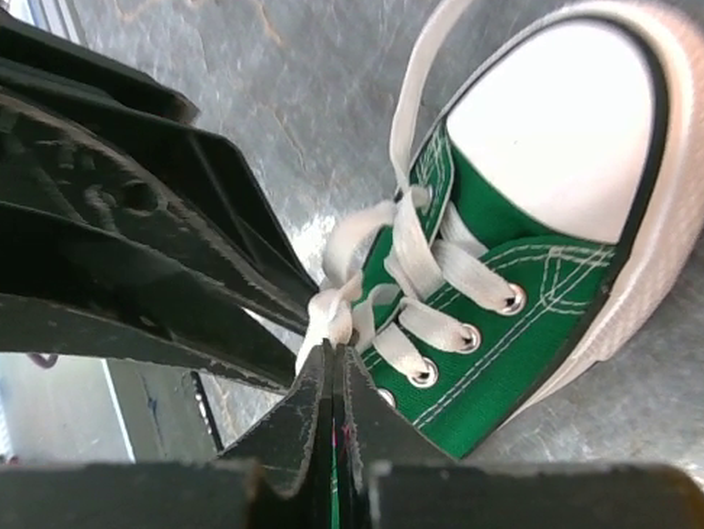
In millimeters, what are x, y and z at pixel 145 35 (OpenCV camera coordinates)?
(-148, -164, 406)

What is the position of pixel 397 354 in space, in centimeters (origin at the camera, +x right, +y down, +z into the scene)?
(1.4, 2.8, 17.3)

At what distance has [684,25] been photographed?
14.3 centimetres

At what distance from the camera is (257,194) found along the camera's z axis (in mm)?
185

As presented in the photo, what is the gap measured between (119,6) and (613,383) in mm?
436

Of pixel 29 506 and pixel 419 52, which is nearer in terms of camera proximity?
pixel 29 506

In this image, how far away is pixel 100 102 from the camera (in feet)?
0.41

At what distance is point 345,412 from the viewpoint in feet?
0.33

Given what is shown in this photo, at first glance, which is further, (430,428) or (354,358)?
(430,428)

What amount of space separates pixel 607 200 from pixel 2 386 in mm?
790

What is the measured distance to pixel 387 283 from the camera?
184 mm

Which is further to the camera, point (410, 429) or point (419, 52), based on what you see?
point (419, 52)

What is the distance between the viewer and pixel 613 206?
0.471 ft

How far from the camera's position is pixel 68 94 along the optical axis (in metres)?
0.12

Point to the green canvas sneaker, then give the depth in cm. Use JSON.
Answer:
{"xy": [462, 409], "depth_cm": 17.6}

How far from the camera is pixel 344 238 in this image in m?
0.18

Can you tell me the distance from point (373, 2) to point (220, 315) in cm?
15.7

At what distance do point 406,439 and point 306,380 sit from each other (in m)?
0.04
